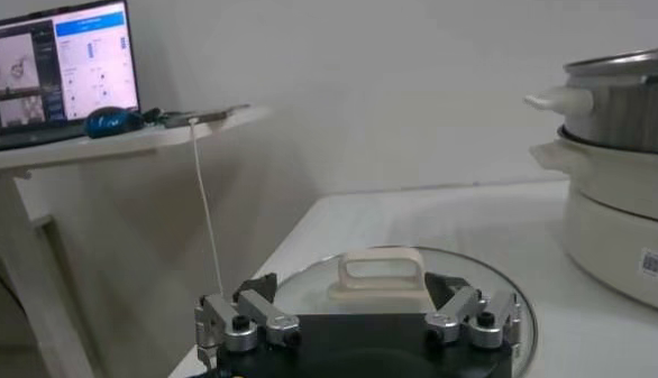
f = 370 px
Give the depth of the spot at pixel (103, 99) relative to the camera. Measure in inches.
30.0 in.
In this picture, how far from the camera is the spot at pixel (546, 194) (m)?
0.630 m.
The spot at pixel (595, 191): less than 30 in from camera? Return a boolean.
True
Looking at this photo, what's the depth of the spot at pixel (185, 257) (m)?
0.980 m.
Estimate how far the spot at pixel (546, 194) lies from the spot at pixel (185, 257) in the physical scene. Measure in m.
0.851 m.
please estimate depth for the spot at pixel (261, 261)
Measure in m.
0.925 m.
